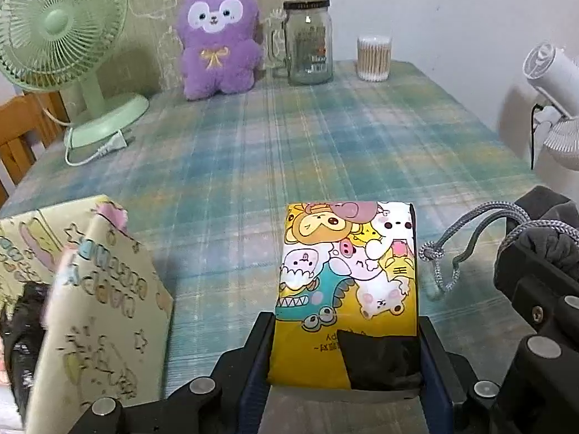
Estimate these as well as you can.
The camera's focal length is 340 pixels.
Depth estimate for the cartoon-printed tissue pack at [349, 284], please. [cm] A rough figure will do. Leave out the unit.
11
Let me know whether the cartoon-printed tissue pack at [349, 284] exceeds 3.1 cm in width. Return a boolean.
true
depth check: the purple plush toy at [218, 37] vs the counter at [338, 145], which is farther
purple plush toy
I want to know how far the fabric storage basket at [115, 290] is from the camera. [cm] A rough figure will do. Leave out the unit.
14
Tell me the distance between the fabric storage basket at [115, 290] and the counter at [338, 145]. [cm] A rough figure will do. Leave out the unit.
28
